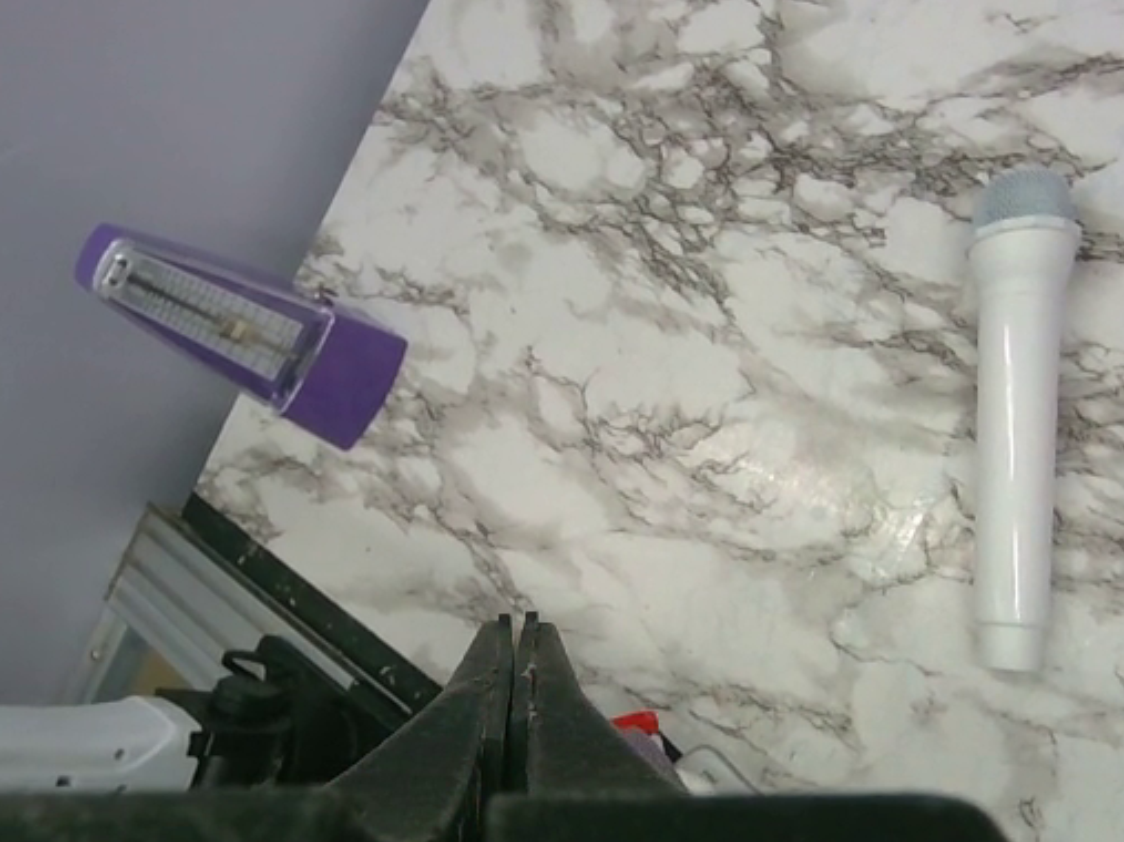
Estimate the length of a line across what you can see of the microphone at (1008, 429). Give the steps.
True size ≈ 23.1 cm
Edges: (989, 668), (1031, 167)
Apparent size = sqrt((1031 - 989)^2 + (668 - 167)^2) = 503 px
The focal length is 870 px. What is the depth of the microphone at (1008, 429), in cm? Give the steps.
Depth = focal length * true size / apparent size = 870 * 23.1 / 503 = 40.0 cm
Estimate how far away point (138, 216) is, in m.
0.630
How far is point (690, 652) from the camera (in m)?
0.484
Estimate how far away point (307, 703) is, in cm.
54.6
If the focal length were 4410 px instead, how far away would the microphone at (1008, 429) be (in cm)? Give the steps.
Depth = focal length * true size / apparent size = 4410 * 23.1 / 503 = 202.5 cm
